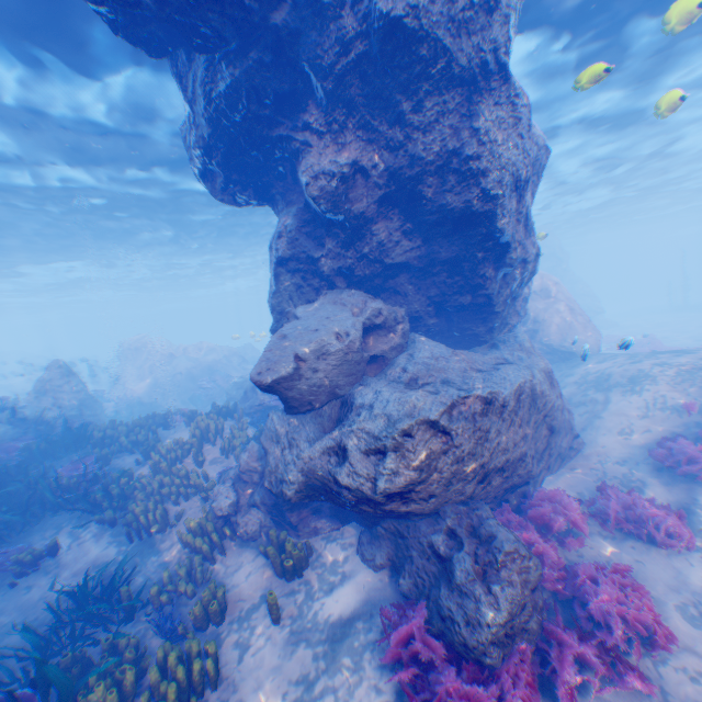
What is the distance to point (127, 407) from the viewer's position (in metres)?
22.6

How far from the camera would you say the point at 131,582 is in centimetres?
720

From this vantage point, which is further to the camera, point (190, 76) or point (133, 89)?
point (133, 89)

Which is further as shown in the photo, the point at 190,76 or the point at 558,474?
the point at 558,474

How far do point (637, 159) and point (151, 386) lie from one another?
116ft

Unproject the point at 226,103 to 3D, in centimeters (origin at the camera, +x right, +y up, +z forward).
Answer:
(-241, 478, 679)

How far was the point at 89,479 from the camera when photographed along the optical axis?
9.31m

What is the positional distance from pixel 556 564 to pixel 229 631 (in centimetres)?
575

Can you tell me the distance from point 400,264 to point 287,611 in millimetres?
7431

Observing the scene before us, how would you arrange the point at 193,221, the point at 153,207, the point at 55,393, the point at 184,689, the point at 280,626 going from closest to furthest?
the point at 184,689, the point at 280,626, the point at 55,393, the point at 153,207, the point at 193,221

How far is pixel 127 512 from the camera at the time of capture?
8648 mm

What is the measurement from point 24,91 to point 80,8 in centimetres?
411

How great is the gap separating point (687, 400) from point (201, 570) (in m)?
13.0

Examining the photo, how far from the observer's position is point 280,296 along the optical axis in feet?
31.1

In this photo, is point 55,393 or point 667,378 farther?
point 55,393

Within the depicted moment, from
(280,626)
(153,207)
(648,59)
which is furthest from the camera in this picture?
(153,207)

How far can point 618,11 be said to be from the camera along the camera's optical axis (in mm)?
10391

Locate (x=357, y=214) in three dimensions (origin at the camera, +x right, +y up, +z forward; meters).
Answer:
(0.13, 2.95, 7.59)

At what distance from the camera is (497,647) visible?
4590mm

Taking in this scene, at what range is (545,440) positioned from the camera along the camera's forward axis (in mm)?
7828

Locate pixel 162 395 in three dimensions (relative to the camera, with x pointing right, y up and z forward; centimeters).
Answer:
(-1192, -282, 2225)

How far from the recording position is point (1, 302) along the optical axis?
4559 cm

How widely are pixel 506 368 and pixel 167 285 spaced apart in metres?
53.0
